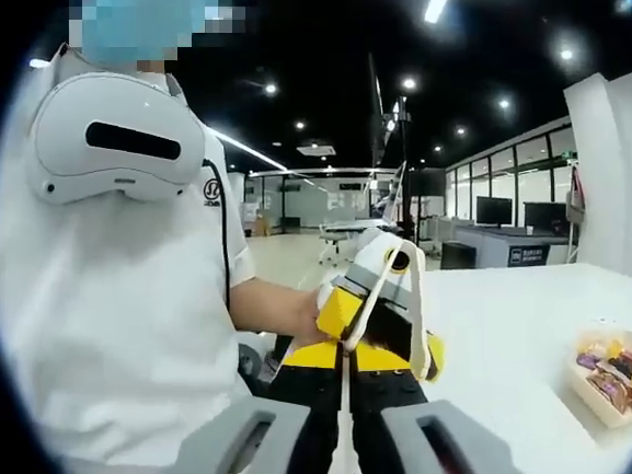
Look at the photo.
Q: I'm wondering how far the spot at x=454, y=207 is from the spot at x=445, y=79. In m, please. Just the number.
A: 3.29
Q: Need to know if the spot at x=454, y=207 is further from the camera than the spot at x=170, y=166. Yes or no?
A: Yes.
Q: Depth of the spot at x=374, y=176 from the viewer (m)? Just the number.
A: 4.18
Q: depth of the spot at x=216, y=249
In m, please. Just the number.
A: 0.24
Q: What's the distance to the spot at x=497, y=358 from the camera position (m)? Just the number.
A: 0.20
